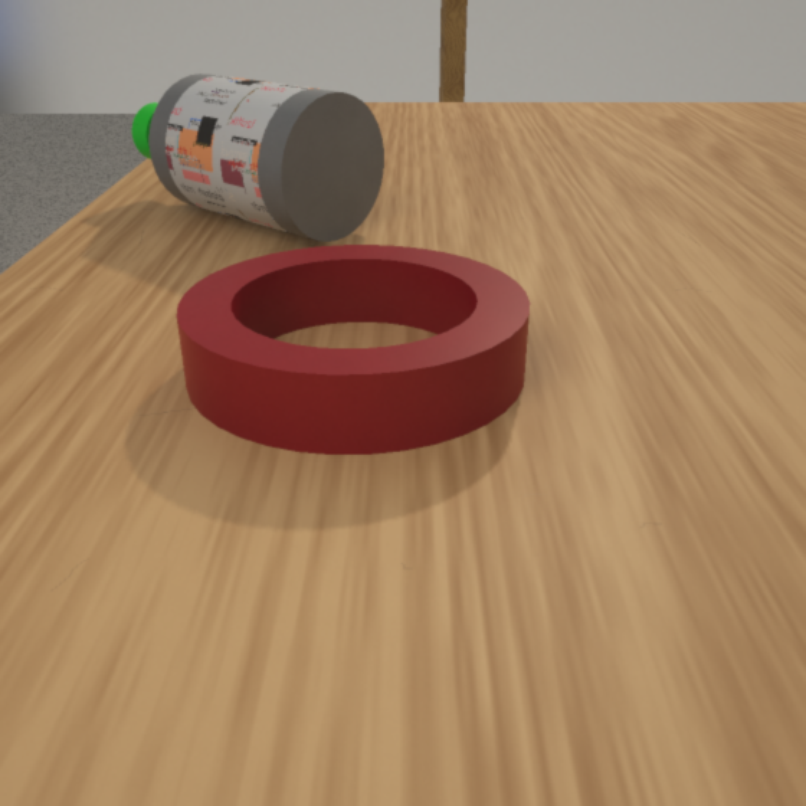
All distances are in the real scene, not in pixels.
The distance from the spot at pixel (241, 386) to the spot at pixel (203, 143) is 0.20 m.
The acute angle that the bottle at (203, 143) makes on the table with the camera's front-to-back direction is 49 deg.
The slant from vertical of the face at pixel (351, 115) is 0 deg.
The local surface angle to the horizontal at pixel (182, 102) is 44 deg.
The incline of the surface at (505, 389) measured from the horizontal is 90 deg.
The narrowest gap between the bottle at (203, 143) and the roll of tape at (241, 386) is 0.06 m.
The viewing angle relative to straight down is 62 deg.
